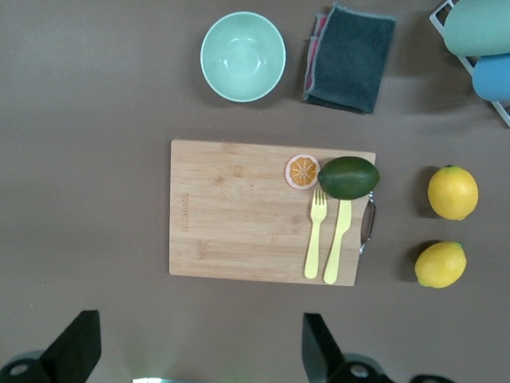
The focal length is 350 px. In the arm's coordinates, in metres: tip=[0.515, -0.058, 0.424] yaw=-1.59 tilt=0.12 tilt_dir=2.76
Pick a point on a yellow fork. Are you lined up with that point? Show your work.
Yellow fork: at (319, 207)
Going straight down, the gripper lands at: (228, 176)
Offset right in the picture ≈ 0.148 m
Offset up in the picture ≈ -0.051 m
Picture right, in the arm's axes = (cos(yaw), sin(yaw)) = (cos(-1.59), sin(-1.59)) = (-0.019, -1.000)
Picture up, in the arm's axes = (-sin(yaw), cos(yaw)) = (1.000, -0.019)
Move = offset right · picture right + offset up · picture up = 0.148 · (-0.019, -1.000) + (-0.051) · (1.000, -0.019) = (-0.054, -0.147) m
New position = tip + move = (0.515, -0.058) + (-0.054, -0.147) = (0.461, -0.205) m
Length of the move = √((-0.054)² + (-0.147)²) = 0.157 m
Lined up (within 0.02 m)? 0.157 ≥ 0.02, so no
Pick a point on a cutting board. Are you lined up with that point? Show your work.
Cutting board: at (239, 223)
Going straight down, the gripper lands at: (228, 176)
Offset right in the picture ≈ 0.019 m
Offset up in the picture ≈ -0.080 m
Picture right, in the arm's axes = (cos(yaw), sin(yaw)) = (cos(-1.59), sin(-1.59)) = (-0.019, -1.000)
Picture up, in the arm's axes = (-sin(yaw), cos(yaw)) = (1.000, -0.019)
Move = offset right · picture right + offset up · picture up = 0.019 · (-0.019, -1.000) + (-0.080) · (1.000, -0.019) = (-0.080, -0.017) m
New position = tip + move = (0.515, -0.058) + (-0.080, -0.017) = (0.435, -0.075) m
Length of the move = √((-0.080)² + (-0.017)²) = 0.082 m
Lined up (within 0.02 m)? 0.082 ≥ 0.02, so no
